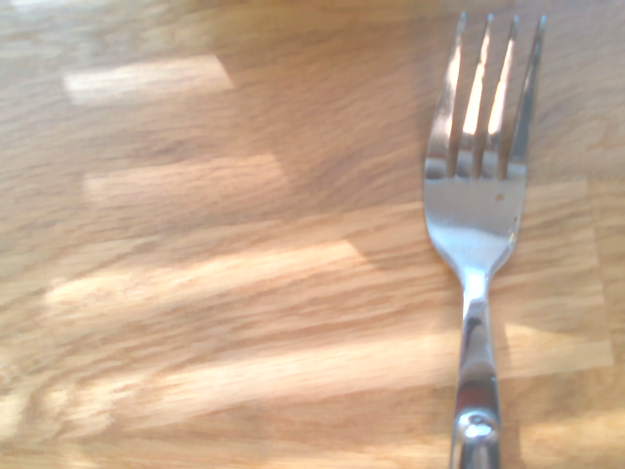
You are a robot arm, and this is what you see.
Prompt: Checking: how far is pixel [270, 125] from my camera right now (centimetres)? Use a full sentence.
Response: Pixel [270, 125] has a depth from the camera of 16.2 centimetres.

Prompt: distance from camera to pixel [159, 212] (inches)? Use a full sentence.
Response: The camera sees pixel [159, 212] at a depth of 6.3 inches.

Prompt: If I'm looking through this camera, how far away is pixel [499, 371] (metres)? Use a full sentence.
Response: The estimated depth of pixel [499, 371] from the camera is 0.158 metres.

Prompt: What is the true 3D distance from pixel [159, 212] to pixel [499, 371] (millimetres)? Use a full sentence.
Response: In the real scene, pixel [159, 212] and pixel [499, 371] are separated by 101 millimetres, point to point.

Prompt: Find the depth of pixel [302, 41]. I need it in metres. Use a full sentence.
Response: The depth of pixel [302, 41] is 0.163 metres.

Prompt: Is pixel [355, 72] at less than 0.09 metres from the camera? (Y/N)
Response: N

